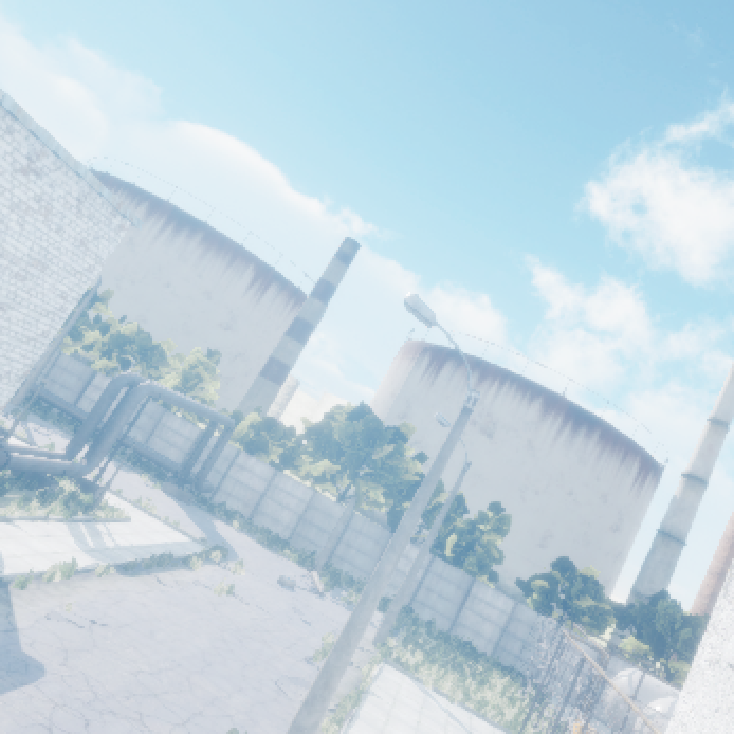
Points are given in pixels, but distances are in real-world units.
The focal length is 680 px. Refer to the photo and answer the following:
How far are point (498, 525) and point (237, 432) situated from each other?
63.4 feet

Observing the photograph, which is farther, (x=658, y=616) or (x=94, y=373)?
(x=94, y=373)

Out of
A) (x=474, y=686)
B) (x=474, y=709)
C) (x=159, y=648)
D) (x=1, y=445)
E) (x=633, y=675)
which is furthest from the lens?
(x=633, y=675)

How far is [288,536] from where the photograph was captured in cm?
4483

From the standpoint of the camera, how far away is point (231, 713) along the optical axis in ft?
55.6

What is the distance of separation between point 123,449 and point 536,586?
2866 cm

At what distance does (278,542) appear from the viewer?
137 ft

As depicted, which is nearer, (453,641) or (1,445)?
(1,445)

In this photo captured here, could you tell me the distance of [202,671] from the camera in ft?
60.8

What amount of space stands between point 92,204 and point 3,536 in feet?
45.2

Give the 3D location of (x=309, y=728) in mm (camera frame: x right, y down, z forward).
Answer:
(-977, 6937, 13619)

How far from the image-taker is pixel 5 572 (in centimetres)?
1866

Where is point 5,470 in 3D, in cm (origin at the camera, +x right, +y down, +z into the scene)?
(-1308, 377, 2717)

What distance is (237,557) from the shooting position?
111 ft

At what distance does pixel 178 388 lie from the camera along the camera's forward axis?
50.4 metres

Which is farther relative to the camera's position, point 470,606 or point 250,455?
point 250,455

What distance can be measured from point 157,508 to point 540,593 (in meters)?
23.9

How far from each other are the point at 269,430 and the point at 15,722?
119 feet

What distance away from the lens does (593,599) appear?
42.7 metres

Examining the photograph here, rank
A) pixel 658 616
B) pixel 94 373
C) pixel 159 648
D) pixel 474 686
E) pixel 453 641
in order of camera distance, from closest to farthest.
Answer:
pixel 159 648
pixel 474 686
pixel 453 641
pixel 658 616
pixel 94 373

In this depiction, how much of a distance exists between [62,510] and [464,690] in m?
17.8

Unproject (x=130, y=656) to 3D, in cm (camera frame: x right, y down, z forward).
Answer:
(-546, 686, 1733)

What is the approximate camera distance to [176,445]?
1855 inches
